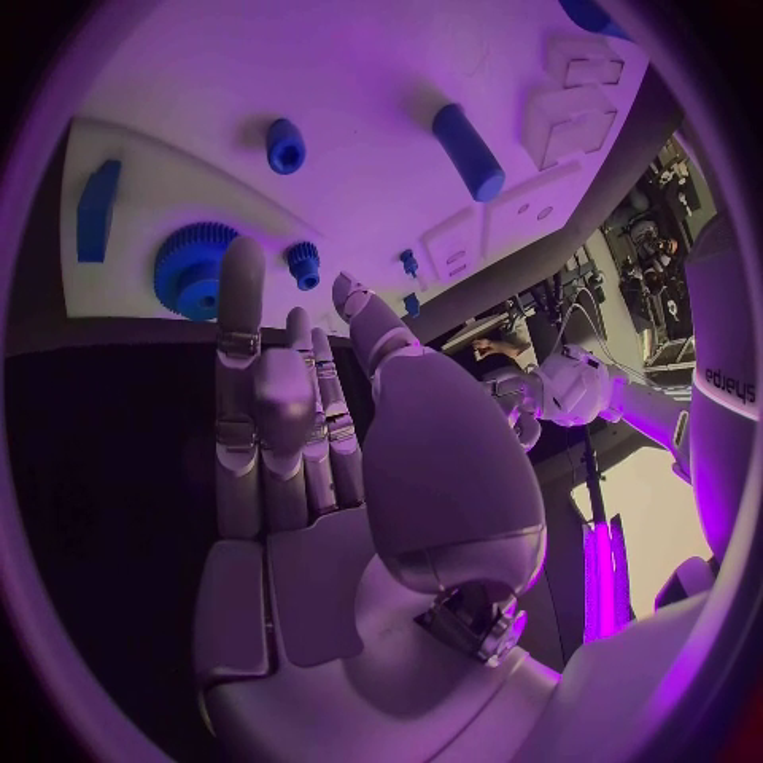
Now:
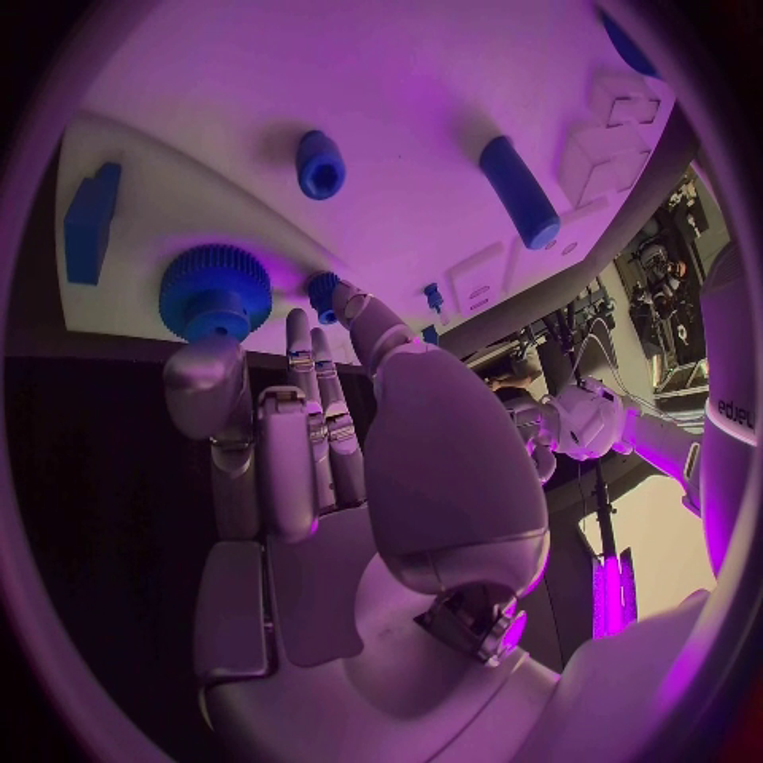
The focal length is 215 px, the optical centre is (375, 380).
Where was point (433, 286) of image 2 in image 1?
[408, 253]
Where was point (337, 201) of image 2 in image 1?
[303, 174]
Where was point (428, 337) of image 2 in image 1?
[410, 307]
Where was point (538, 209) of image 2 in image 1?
[485, 166]
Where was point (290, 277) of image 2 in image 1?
[270, 248]
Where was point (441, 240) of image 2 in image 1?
[409, 206]
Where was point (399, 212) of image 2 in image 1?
[364, 181]
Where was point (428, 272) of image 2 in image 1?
[401, 239]
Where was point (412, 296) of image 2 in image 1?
[389, 264]
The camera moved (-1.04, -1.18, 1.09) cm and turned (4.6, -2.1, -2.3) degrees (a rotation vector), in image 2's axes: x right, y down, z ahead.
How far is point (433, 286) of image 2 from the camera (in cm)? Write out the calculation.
In image 1: (408, 253)
Lens distortion: too large to triangulate
Depth by eye: about 17.8 cm
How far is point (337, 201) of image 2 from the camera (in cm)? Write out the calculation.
In image 1: (303, 174)
Lens distortion: too large to triangulate
Depth by eye: about 7.0 cm
